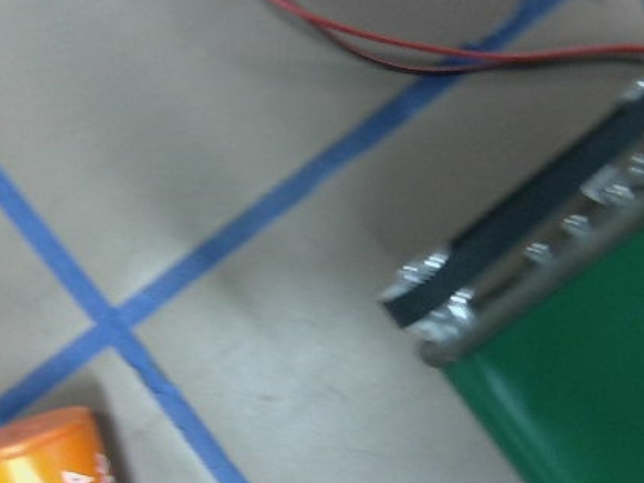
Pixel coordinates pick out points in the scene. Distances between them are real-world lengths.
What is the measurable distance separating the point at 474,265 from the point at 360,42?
0.11 meters

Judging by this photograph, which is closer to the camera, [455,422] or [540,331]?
[540,331]

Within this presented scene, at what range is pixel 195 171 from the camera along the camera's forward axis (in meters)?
0.28

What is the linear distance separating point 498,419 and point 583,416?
24 millimetres

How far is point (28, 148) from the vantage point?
0.28m

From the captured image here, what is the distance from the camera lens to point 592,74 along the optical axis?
272mm

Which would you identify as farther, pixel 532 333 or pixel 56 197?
pixel 56 197

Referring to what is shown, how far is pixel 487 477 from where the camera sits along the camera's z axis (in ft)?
0.91

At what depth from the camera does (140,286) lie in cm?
27.8

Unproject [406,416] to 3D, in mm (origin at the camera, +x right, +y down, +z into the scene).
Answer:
(33, 69, 277)

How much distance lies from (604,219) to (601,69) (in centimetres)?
9.0

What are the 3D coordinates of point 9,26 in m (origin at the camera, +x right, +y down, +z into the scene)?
(-0.118, -0.081, 0.274)

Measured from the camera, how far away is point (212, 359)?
0.914 ft

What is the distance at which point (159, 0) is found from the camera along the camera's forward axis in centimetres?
27.3

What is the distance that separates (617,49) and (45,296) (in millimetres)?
238

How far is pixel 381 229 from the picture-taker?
0.28 metres

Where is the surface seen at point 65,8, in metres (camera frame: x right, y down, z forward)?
(-0.097, -0.088, 0.273)

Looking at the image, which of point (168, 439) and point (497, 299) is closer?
point (497, 299)

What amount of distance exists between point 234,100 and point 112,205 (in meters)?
0.06

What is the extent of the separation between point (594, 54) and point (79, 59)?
19.4 centimetres

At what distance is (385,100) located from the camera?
274mm
